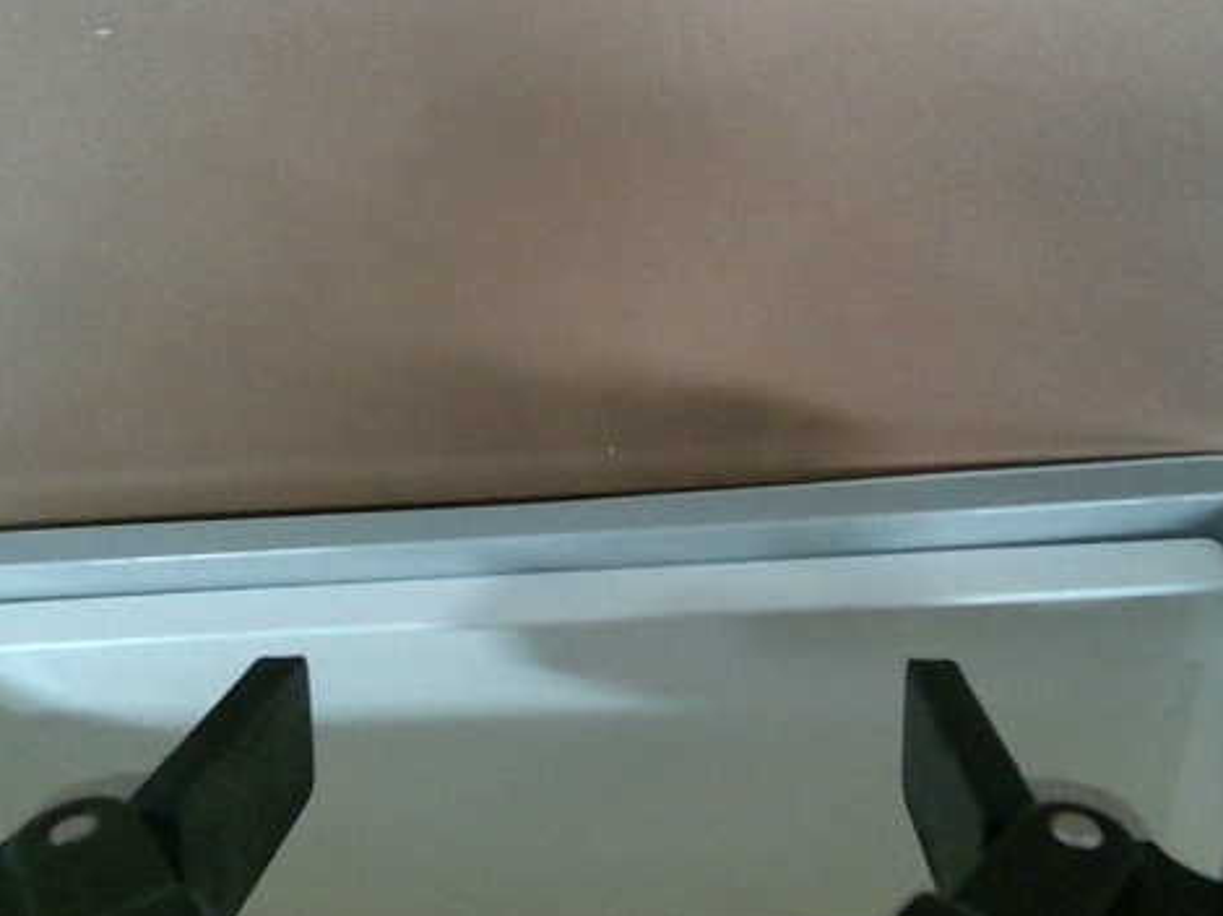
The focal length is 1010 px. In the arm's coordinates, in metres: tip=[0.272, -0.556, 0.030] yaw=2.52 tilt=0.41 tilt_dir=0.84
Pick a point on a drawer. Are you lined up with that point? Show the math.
Drawer: pixel (612, 547)
Where the gripper would land: (616, 652)
Offset right in the picture ≈ -0.001 m
Offset up in the picture ≈ 0.015 m
Picture right, in the arm's axes = (cos(yaw), sin(yaw)) = (cos(2.52), sin(2.52)) = (-0.813, 0.582)
Picture up, in the arm's axes = (-sin(yaw), cos(yaw)) = (-0.582, -0.813)
Move = offset right * picture right + offset up * picture up = -0.001 * (-0.813, 0.582) + 0.015 * (-0.582, -0.813) = (-0.008, -0.013) m
New position = tip + move = (0.272, -0.556) + (-0.008, -0.013) = (0.264, -0.569) m
Distance to move = sqrt((-0.008)^2 + (-0.013)^2) = 0.015 m
Lined up (within 0.02 m)? 0.015 < 0.02, so yes
